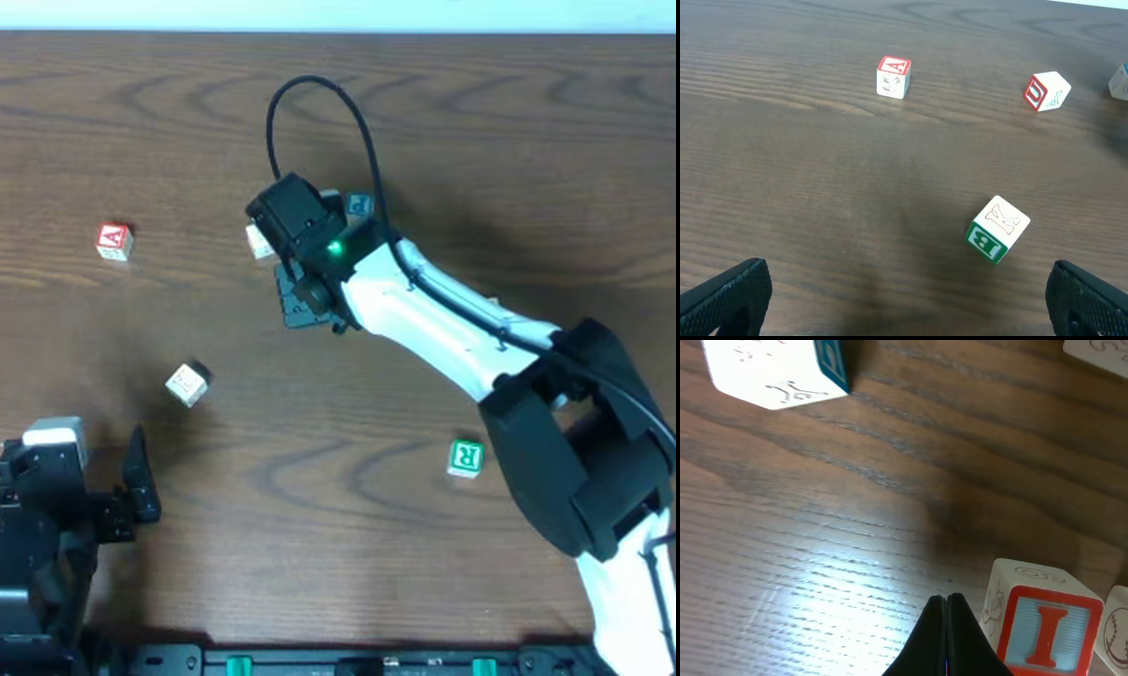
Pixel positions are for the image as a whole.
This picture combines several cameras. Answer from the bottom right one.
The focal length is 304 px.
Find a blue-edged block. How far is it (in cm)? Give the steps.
Location: (777, 374)
Endpoints: (710, 375), (847, 375)
Span in the image = 847 - 710 = 137 px
True span ≈ 4.1 cm
Distance = focal length * true span / span in the image = 304 * 4.1 / 137 = 9.1 cm
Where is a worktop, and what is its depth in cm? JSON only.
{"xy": [833, 535], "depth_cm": 12.0}
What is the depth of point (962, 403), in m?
0.12
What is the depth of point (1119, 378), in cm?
11.4
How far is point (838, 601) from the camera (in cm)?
12.3
